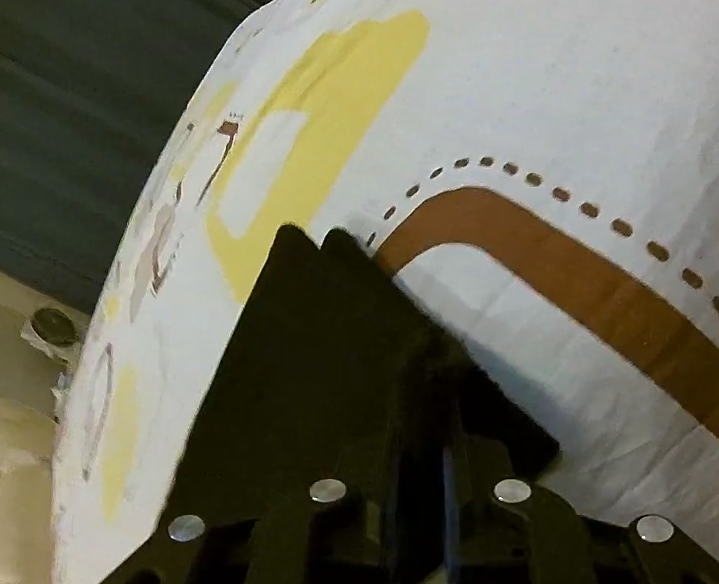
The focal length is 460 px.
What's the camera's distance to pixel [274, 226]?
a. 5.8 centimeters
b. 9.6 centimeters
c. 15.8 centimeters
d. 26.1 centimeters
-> d
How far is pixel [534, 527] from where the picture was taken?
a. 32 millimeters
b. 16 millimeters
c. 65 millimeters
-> c
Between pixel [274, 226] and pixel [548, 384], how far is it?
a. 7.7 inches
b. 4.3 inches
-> a
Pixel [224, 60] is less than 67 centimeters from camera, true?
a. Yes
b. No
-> b
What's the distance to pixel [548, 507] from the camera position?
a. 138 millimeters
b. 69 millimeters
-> b
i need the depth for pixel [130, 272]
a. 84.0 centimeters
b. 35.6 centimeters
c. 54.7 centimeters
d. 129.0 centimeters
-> a
